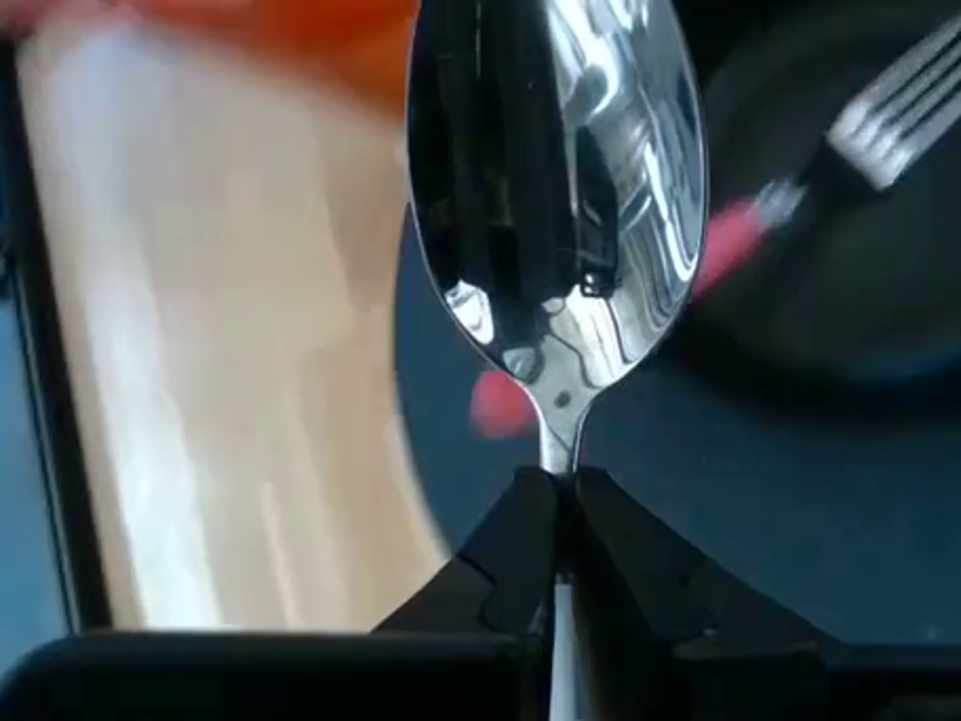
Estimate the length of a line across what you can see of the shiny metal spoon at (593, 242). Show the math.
True size ≈ 4.1 cm
Opposite edges: (422, 242), (702, 242)
Size in the image = 702 - 422 = 280 px
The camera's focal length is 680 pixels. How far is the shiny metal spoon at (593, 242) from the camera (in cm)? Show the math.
Depth = focal length × true size / size in the image = 680 × 4.1 / 280 = 10.0 cm
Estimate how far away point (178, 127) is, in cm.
40.5
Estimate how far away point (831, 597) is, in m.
0.225
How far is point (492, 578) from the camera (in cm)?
6.9
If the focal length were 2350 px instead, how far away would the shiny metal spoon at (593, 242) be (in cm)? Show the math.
Depth = focal length × true size / size in the image = 2350 × 4.1 / 280 = 34.4 cm
